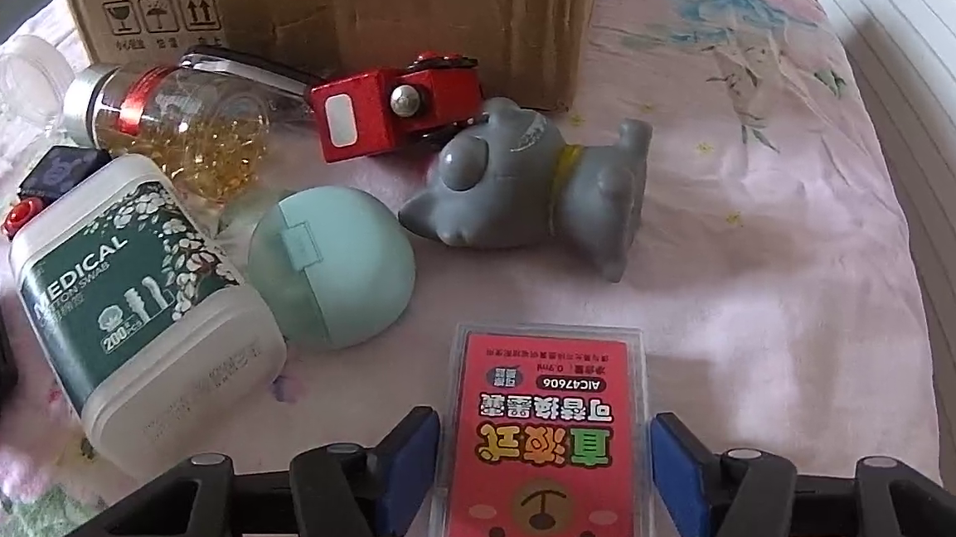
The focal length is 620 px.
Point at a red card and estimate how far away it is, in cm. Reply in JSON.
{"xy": [541, 503], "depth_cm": 13.1}
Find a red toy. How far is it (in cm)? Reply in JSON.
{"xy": [375, 110], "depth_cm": 19.4}
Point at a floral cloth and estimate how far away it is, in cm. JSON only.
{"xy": [771, 293], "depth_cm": 20.0}
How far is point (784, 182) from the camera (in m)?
0.236
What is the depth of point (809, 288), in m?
0.201
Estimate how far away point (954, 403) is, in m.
0.353
